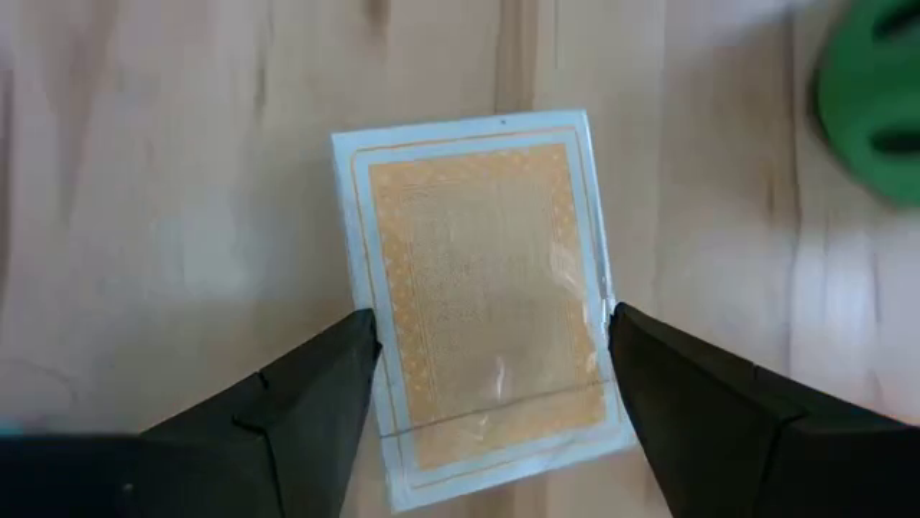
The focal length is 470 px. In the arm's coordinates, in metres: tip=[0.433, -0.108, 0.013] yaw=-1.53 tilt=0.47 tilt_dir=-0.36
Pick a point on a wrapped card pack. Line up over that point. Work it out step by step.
Wrapped card pack: pixel (482, 288)
Where the gripper would land: (490, 331)
Error right in the image ≈ -0.002 m
Error up in the image ≈ 0.011 m
Image right, in the arm's axes = (cos(yaw), sin(yaw)) = (cos(-1.53), sin(-1.53)) = (0.041, -0.999)
Image up, in the arm's axes = (-sin(yaw), cos(yaw)) = (0.999, 0.041)
Move = error right × image right + error up × image up = -0.002 × (0.041, -0.999) + 0.011 × (0.999, 0.041) = (0.011, 0.002) m
Goal = tip + move = (0.433, -0.108) + (0.011, 0.002) = (0.444, -0.106) m
Distance to move = √(0.011² + 0.002²) = 0.011 m
Lined up before the move (within 0.02 m)? 0.011 < 0.02, so yes
